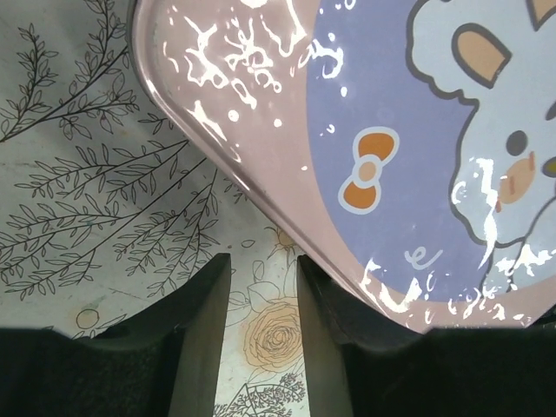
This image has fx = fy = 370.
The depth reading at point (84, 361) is 40 millimeters.
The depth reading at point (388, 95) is 99 millimeters.
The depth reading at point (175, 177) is 140 millimeters.
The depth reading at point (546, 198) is 134 millimeters.
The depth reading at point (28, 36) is 110 millimeters.
